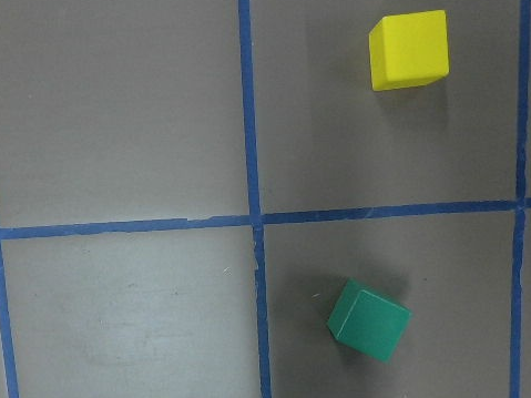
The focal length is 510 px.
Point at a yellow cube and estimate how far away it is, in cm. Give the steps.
Pixel: (409, 50)
Opposite edges: (370, 52), (448, 48)
Size in the image = √((448 − 370)² + (52 − 48)²) = 78 px
True size ≈ 6.2 cm
Depth = focal length × true size / size in the image = 510 × 6.2 / 78 = 40.5 cm
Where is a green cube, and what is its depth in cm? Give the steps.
Pixel: (368, 319)
Opposite edges: (334, 305), (400, 338)
Size in the image = √((400 − 334)² + (338 − 305)²) = 74 px
True size ≈ 6.4 cm
Depth = focal length × true size / size in the image = 510 × 6.4 / 74 = 44.1 cm
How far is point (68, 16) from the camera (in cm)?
44.1
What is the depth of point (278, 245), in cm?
47.3
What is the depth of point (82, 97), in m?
0.45
